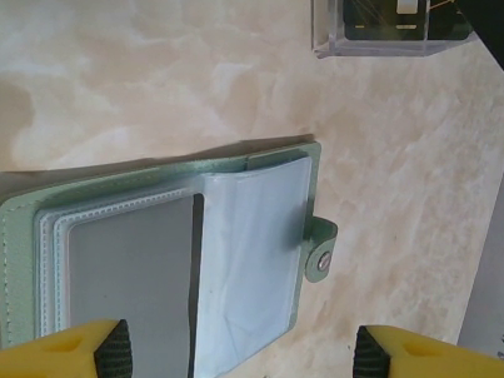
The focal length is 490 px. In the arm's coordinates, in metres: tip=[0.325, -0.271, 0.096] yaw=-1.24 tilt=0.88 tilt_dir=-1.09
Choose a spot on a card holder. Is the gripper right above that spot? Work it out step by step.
Card holder: at (16, 262)
Where the gripper would land: (53, 237)
Error right in the picture ≈ -0.008 m
Error up in the picture ≈ -0.006 m
Picture right, in the arm's axes = (cos(yaw), sin(yaw)) = (cos(-1.24), sin(-1.24)) = (0.325, -0.946)
Picture up, in the arm's axes = (-sin(yaw), cos(yaw)) = (0.946, 0.325)
Move = error right × picture right + error up × picture up = -0.008 × (0.325, -0.946) + (-0.006) × (0.946, 0.325) = (-0.008, 0.006) m
Goal = tip + move = (0.325, -0.271) + (-0.008, 0.006) = (0.317, -0.265) m
Distance to move = √((-0.008)² + 0.006²) = 0.010 m
Lined up (within 0.02 m)? 0.010 < 0.02, so yes
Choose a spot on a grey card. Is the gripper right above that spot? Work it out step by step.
Grey card: at (128, 301)
Where the gripper would land: (53, 237)
Error right in the picture ≈ 0.021 m
Error up in the picture ≈ -0.031 m
Picture right, in the arm's axes = (cos(yaw), sin(yaw)) = (cos(-1.24), sin(-1.24)) = (0.325, -0.946)
Picture up, in the arm's axes = (-sin(yaw), cos(yaw)) = (0.946, 0.325)
Move = error right × picture right + error up × picture up = 0.021 × (0.325, -0.946) + (-0.031) × (0.946, 0.325) = (-0.023, -0.030) m
Goal = tip + move = (0.325, -0.271) + (-0.023, -0.030) = (0.302, -0.301) m
Distance to move = √((-0.023)² + (-0.030)²) = 0.038 m
Lined up (within 0.02 m)? 0.038 ≥ 0.02, so no
